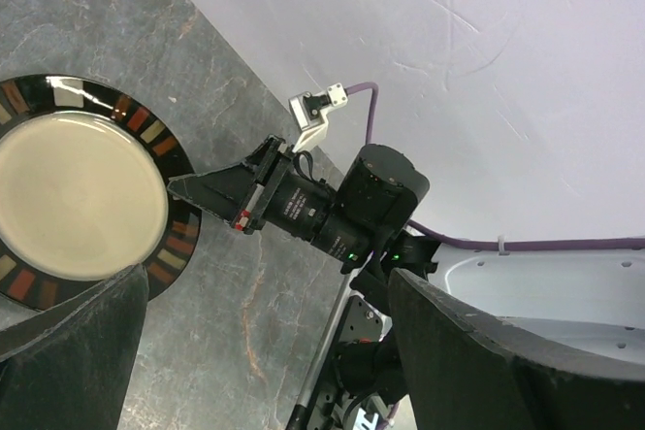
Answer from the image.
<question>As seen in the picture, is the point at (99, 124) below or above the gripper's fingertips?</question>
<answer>above</answer>
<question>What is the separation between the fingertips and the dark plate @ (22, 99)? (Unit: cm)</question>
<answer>32.4</answer>
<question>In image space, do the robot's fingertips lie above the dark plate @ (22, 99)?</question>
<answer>no</answer>
